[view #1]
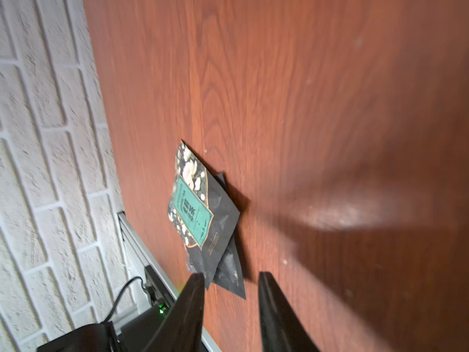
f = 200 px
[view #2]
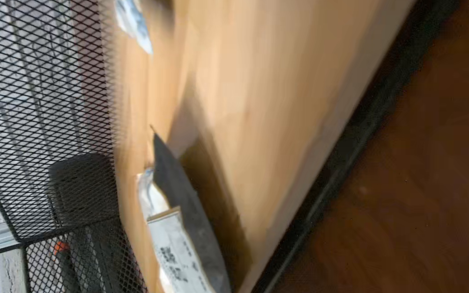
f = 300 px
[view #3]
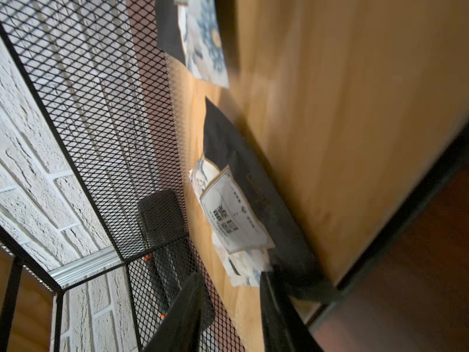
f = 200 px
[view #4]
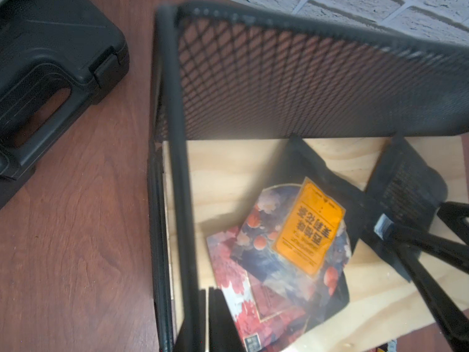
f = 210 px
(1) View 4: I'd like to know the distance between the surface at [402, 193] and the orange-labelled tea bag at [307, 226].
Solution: 0.098 m.
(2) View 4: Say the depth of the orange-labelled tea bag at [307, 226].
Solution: 0.141 m.
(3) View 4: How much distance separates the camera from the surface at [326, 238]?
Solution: 0.143 m.
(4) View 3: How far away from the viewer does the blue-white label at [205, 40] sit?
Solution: 0.064 m.
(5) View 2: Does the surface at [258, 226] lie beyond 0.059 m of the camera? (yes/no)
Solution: Yes.
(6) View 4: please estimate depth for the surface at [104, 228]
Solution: 0.250 m.
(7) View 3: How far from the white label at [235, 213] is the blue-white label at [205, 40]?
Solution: 0.065 m.
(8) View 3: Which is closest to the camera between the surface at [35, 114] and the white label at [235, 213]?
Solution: The white label at [235, 213].
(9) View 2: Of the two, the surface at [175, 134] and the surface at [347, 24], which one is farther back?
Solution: The surface at [175, 134].
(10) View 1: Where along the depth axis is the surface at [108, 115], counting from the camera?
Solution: 0.364 m.
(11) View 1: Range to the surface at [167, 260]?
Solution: 0.272 m.
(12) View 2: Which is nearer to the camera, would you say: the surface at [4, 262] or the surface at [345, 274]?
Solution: The surface at [345, 274].
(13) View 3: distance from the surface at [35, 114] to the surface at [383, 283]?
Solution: 0.483 m.
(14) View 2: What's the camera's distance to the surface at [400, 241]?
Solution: 0.054 m.
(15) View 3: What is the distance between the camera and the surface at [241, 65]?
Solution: 0.072 m.
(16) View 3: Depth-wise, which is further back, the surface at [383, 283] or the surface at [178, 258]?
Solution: The surface at [178, 258].
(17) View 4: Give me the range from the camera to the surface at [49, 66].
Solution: 0.187 m.
